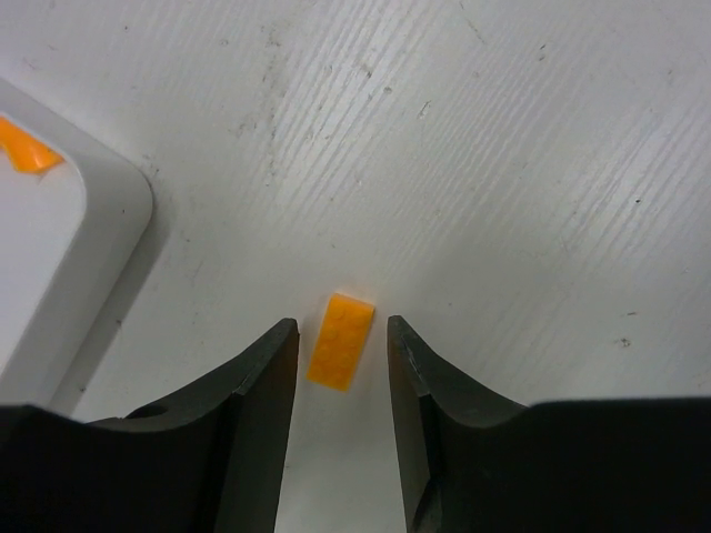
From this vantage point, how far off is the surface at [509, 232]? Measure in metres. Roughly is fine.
0.16

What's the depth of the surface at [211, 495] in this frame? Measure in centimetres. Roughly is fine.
6

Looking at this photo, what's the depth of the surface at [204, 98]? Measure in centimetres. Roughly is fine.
16

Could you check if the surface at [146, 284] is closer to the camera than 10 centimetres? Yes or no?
No

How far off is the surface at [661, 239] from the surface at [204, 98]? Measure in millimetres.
171

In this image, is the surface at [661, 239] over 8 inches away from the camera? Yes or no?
No

